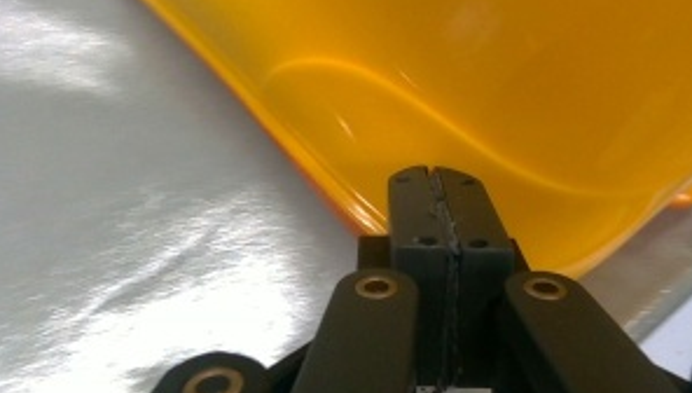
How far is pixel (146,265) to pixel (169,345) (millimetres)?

47 millimetres

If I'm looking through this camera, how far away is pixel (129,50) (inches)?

13.7 inches

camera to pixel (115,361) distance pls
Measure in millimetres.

274 millimetres

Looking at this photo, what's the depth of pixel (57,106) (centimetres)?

32.5 centimetres

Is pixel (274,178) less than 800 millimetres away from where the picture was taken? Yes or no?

Yes

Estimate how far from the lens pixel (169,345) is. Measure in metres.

0.280 metres

